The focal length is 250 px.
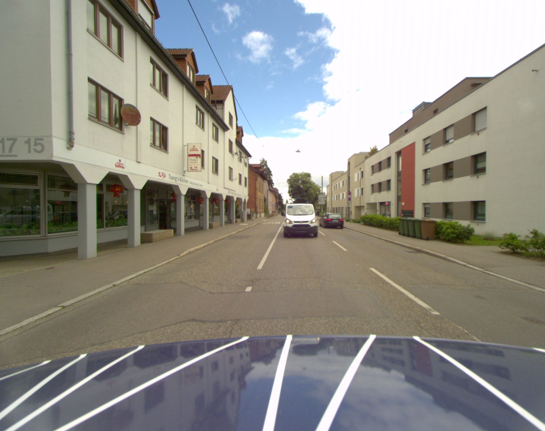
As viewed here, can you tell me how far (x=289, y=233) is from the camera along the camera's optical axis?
1366cm

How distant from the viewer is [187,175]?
51.0 feet

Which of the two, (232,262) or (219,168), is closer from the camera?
(232,262)

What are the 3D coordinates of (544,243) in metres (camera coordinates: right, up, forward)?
(8.20, -0.84, 6.84)

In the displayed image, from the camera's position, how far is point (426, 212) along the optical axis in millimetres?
21439

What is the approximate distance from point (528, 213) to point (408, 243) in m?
6.33

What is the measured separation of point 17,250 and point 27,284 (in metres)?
4.16

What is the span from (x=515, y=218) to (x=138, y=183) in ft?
61.6

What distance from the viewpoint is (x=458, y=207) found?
657 inches

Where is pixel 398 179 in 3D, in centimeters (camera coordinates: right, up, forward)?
(1454, 415, 2731)

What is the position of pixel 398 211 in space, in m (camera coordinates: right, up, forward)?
(14.66, 0.48, 27.43)

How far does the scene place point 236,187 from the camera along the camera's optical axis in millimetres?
27690

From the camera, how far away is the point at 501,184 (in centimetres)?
1310

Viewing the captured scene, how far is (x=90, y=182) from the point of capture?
844 cm

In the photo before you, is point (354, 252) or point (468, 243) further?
point (468, 243)

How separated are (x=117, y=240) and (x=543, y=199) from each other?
20977 millimetres

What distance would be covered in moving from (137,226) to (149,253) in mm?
1614

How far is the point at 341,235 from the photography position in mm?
16500

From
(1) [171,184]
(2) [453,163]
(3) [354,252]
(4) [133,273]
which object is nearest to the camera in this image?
(4) [133,273]

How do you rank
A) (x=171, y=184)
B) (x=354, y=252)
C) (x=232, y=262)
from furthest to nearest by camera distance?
(x=171, y=184) > (x=354, y=252) > (x=232, y=262)

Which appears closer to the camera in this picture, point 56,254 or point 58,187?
point 56,254

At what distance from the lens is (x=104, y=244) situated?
40.7 ft

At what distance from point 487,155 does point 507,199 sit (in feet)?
9.91
